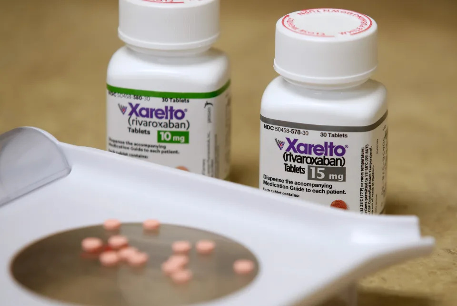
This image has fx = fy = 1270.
Prompt: What does the white child-resistant cap at [325, 46] measure across?
Response: I'd say 1.4 inches.

Prompt: Please give distance of the prescription bottle label at [325, 164] from the white child-resistant cap at [325, 46].
Response: They're about 1.6 inches apart.

